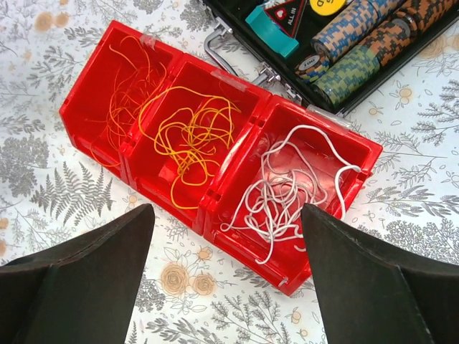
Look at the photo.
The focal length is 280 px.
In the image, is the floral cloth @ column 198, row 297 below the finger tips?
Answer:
yep
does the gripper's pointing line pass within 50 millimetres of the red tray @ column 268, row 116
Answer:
nope
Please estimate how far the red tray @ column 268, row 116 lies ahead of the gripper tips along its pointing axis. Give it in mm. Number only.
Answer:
153
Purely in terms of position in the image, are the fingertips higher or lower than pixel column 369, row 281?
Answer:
higher
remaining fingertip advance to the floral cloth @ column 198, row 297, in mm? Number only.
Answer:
32
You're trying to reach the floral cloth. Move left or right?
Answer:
left
